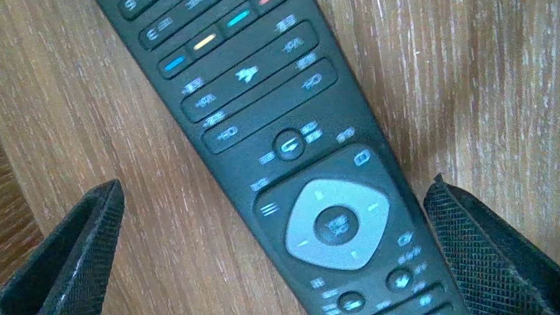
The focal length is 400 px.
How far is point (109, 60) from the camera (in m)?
0.13
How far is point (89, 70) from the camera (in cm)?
13.2
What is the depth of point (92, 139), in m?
0.14
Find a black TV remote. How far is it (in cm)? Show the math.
Position in the image: (229, 38)
Opposite edges: (232, 203), (370, 111)
Size in pixels = √((370 - 232)² + (203 - 111)²) = 166 px
Physical size ≈ 4.8 cm
Distance = focal length · physical size / size in pixels = 400 · 4.8 / 166 = 11.6 cm
